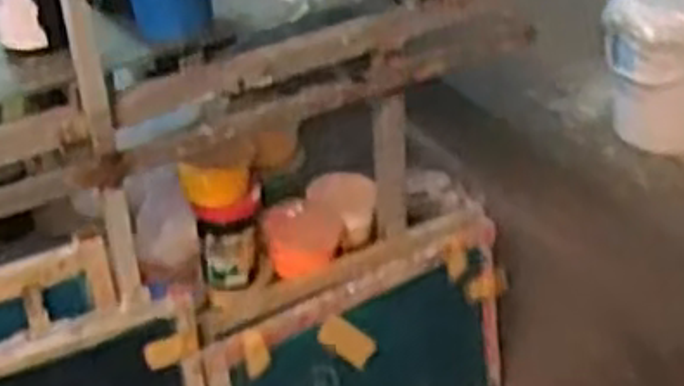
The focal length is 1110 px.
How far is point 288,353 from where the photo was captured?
1732mm

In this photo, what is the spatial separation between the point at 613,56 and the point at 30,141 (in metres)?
1.565

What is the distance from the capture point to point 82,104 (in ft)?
4.791

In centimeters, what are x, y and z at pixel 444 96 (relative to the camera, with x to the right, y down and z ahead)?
(26.3, -25.0, 287.0)

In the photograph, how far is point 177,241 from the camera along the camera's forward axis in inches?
76.09

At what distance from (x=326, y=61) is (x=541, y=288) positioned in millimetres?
831

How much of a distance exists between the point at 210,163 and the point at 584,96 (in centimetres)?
149.4

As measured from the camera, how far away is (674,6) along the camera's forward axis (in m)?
2.491

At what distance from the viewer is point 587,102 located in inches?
112.02

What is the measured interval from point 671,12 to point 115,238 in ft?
4.852

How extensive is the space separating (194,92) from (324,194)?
362mm

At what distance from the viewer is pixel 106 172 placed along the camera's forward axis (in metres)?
1.511

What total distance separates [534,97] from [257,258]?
4.237 feet

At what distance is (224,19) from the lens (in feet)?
5.071

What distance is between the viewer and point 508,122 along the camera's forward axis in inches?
109.95

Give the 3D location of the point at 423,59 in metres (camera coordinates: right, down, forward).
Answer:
(0.125, -0.206, 1.720)

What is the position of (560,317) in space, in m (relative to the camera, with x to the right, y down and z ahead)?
(0.430, 0.246, 2.192)

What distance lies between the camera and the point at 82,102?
4.790 ft
